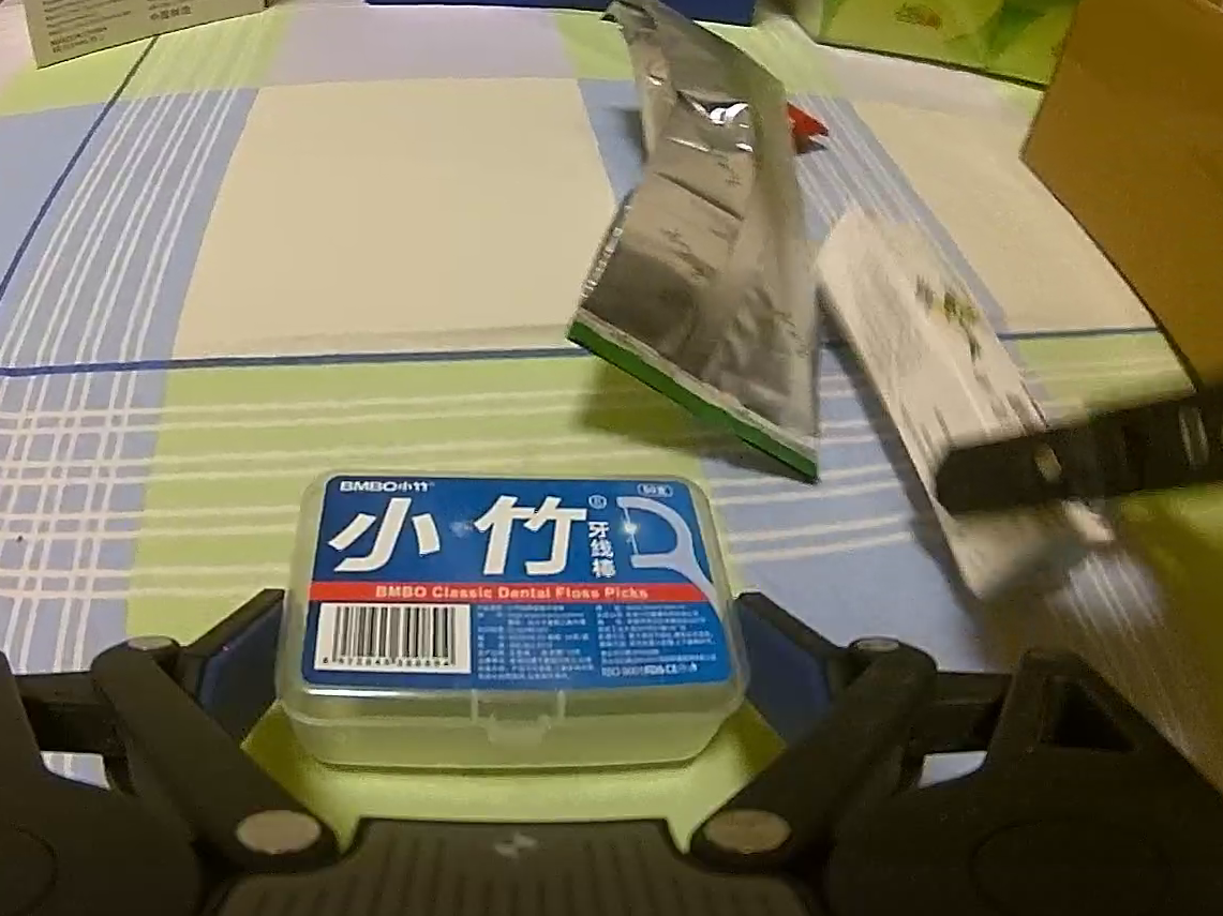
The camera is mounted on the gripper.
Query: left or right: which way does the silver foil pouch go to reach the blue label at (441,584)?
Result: Left.
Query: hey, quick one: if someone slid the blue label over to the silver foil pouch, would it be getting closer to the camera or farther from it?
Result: Farther.
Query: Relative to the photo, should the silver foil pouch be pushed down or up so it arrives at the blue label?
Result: Down.
